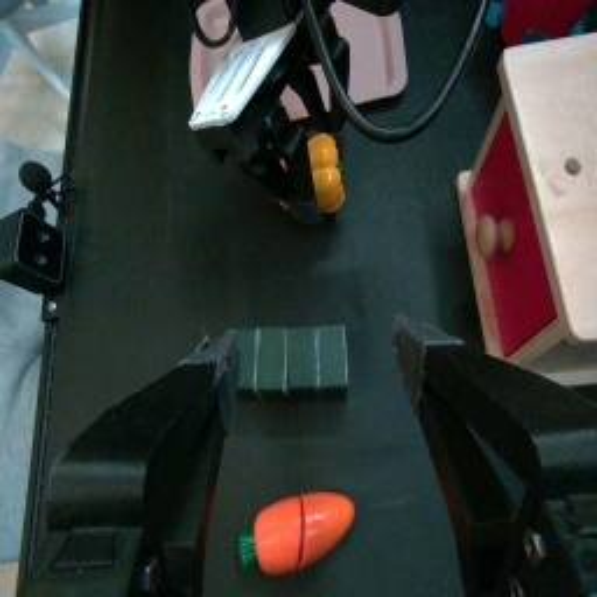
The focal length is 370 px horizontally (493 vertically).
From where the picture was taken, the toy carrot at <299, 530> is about 0.241 metres away.
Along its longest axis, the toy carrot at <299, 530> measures 0.079 metres.
